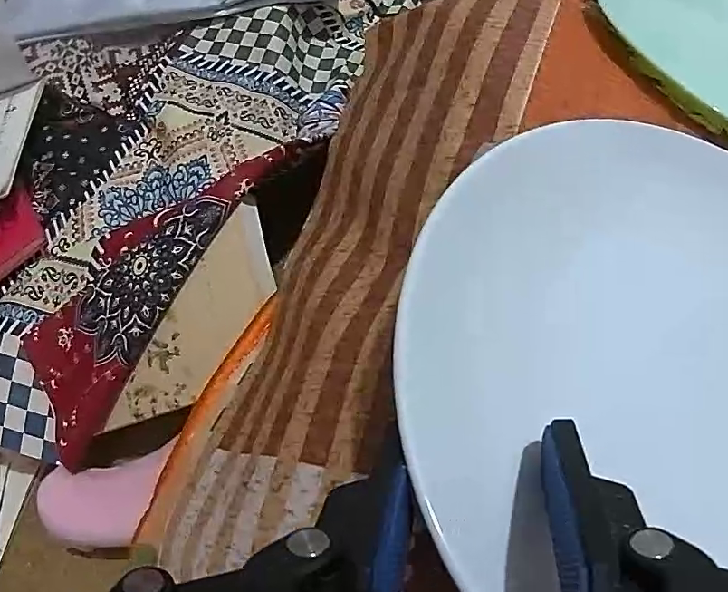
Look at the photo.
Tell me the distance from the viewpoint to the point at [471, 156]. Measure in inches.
About 8 in
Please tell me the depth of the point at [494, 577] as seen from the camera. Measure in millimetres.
About 97 mm
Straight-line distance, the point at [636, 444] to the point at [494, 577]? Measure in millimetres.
About 54 mm
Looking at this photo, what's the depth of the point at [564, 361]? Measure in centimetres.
About 13 cm
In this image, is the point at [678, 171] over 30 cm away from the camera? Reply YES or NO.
NO
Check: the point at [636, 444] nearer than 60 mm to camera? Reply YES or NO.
NO
